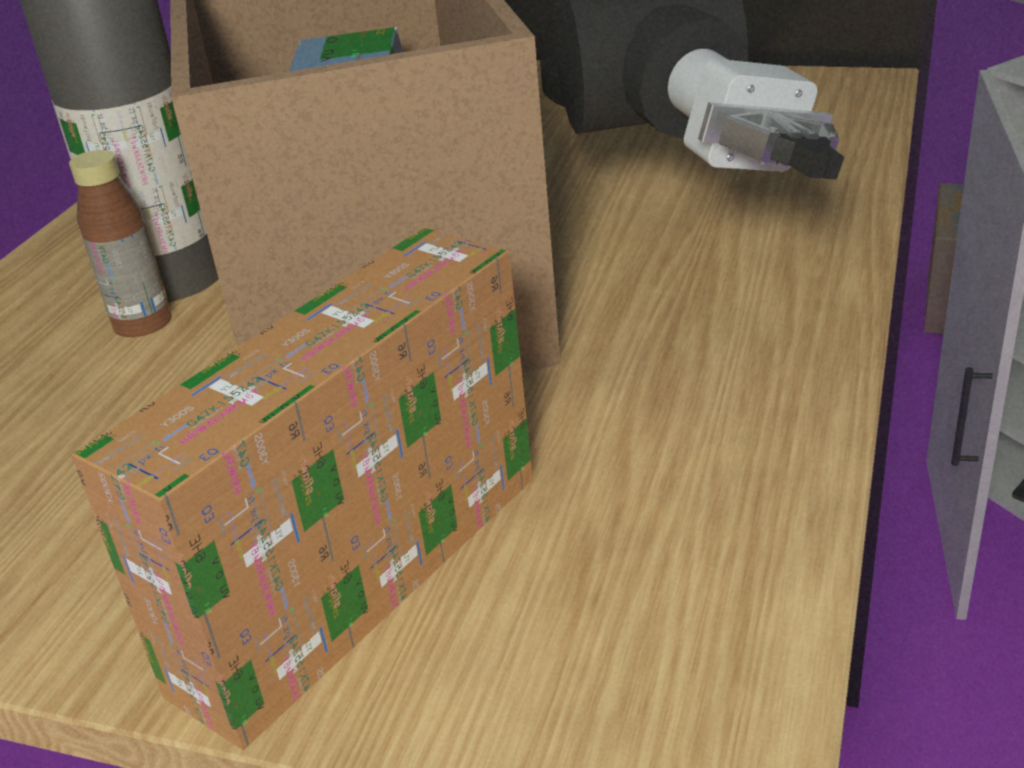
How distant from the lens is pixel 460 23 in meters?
0.835

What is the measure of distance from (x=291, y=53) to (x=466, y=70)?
0.310m

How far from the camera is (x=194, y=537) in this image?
484mm

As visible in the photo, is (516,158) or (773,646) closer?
(773,646)

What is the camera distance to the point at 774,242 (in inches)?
35.34

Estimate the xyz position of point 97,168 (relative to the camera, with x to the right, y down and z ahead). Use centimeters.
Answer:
(-27.8, -14.5, 80.1)

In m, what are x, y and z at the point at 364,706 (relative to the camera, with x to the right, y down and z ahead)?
(-0.070, 0.152, 0.564)

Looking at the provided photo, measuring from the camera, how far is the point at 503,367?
632mm

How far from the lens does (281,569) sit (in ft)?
1.749

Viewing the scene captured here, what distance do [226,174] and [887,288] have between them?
0.454 m

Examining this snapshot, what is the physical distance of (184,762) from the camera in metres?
0.561

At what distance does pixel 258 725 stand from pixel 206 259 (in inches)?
17.90

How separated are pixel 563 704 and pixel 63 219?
70.9 centimetres

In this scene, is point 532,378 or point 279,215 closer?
point 279,215

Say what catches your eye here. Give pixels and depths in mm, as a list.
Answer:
- bottle (119, 247): 827 mm

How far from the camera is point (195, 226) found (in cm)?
89.2

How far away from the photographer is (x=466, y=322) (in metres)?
0.593

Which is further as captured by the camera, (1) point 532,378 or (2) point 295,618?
(1) point 532,378
